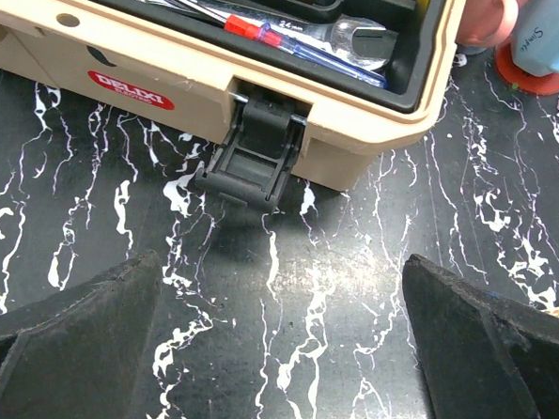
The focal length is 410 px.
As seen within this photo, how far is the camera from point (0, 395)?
66 millimetres

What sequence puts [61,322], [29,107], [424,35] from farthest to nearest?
[29,107], [424,35], [61,322]

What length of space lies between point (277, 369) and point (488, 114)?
0.344m

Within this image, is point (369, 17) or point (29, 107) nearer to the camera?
point (369, 17)

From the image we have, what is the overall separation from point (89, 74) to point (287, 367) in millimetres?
303

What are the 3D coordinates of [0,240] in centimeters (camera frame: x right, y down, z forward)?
(-25.5, 2.9, 37.3)

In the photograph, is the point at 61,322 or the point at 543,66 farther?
the point at 543,66

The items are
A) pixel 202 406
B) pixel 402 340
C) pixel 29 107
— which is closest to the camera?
pixel 202 406

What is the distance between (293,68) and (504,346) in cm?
20.0

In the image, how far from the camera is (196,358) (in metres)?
0.353

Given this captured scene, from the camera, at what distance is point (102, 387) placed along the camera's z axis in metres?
0.102

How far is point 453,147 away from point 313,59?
22.2 centimetres

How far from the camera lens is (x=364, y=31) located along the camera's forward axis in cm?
29.4

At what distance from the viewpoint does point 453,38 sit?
0.822ft

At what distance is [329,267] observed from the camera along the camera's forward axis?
38.1 cm

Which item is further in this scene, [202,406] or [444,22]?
[202,406]

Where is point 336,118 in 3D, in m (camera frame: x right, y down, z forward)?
(0.033, -0.051, 0.231)

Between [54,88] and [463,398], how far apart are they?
45.5 centimetres

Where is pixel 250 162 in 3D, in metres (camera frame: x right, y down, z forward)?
(-0.019, -0.031, 0.267)

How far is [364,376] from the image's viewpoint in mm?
355

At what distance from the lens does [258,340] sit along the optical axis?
0.360 m

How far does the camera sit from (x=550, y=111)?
440mm

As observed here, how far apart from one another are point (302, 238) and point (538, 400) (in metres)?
0.319
